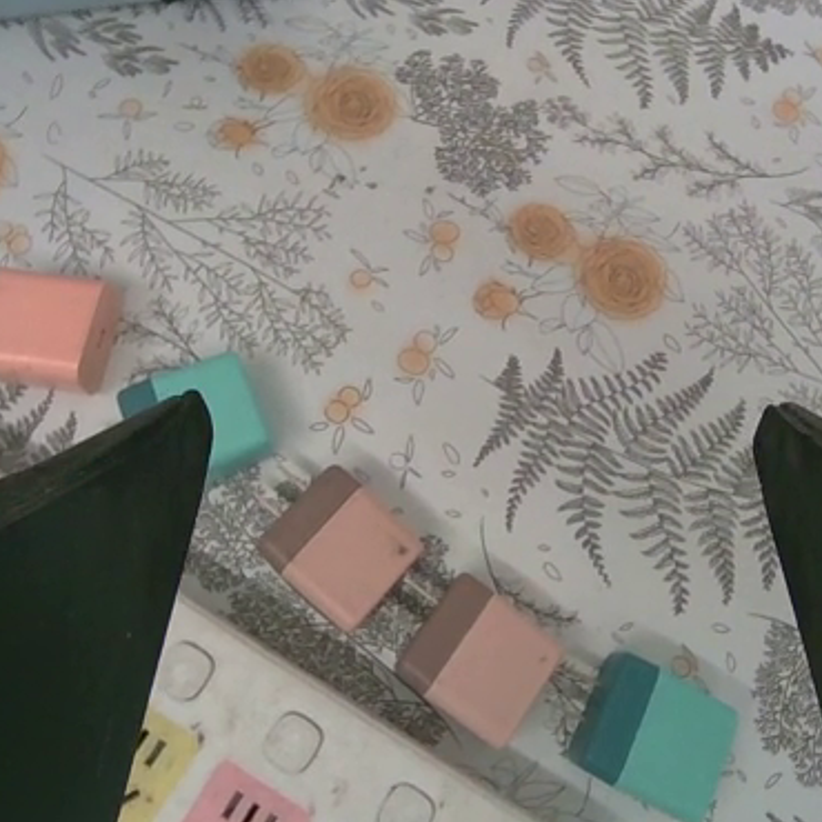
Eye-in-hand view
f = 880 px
1. If a laser pointer's dot moved from the teal block at [687, 734] to the socket strip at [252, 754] on a screen displaying this picture, would it travel left or right?
A. left
B. right
A.
2. Which way, right or left, would I slide the gripper in a photo edit to move it away from the socket strip?
A. left
B. right
B.
3. Suppose the image is cut down the middle and the two halves trade places. Would the teal block at [687, 734] then sit in the right-hand half?
A. no
B. yes
A.
